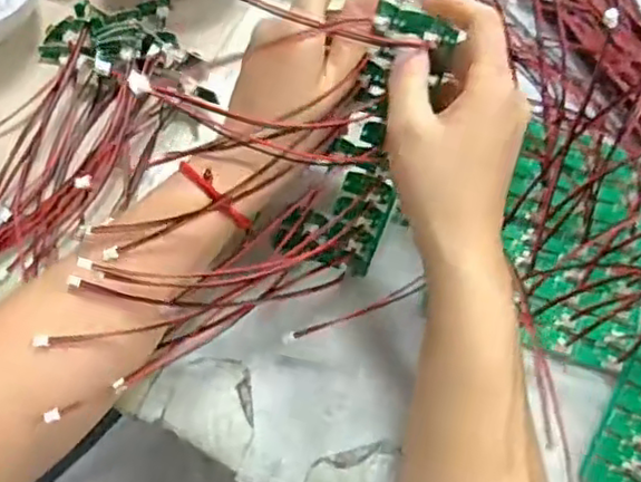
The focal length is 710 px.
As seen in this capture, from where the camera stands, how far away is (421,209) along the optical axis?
14.39 inches

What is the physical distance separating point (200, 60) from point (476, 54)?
22.6 cm

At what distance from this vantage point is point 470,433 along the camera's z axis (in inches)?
13.80

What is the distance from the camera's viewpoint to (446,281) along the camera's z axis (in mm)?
363

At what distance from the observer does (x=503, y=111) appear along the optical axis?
14.27 inches

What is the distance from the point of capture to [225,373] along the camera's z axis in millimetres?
418

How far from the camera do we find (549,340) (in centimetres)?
45.3

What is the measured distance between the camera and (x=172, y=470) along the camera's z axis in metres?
0.554

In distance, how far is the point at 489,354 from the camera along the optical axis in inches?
13.91

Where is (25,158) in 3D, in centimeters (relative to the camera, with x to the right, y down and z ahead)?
(-20.2, -5.6, 46.0)

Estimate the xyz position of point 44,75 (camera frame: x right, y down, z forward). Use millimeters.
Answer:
(-200, -119, 486)

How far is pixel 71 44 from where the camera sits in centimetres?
48.5

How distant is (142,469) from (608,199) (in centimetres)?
40.4

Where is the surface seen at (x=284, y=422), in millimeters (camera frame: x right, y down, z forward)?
(-23, 103, 412)

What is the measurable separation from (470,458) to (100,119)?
1.038ft
